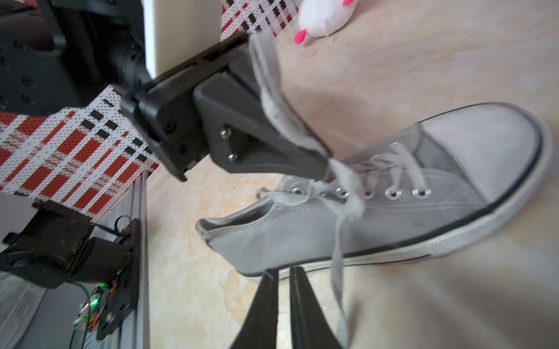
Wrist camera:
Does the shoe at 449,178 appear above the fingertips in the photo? yes
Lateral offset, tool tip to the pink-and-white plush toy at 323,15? right: 2.9 inches
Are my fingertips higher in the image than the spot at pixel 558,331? yes
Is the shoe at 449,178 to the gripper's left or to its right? right
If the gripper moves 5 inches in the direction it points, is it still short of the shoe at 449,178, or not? no
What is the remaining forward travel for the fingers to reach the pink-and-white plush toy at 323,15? approx. 14.6 inches
